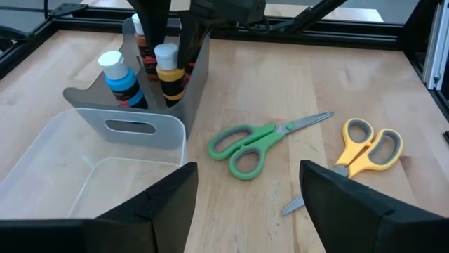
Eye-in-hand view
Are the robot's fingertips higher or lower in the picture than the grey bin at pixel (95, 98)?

lower

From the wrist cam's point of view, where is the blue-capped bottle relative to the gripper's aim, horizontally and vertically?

left by 5.3 inches and up by 0.8 inches

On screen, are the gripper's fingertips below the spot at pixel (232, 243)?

no

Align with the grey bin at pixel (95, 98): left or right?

left

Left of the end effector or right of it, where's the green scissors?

right

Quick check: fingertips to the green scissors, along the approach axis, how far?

~7.4 inches

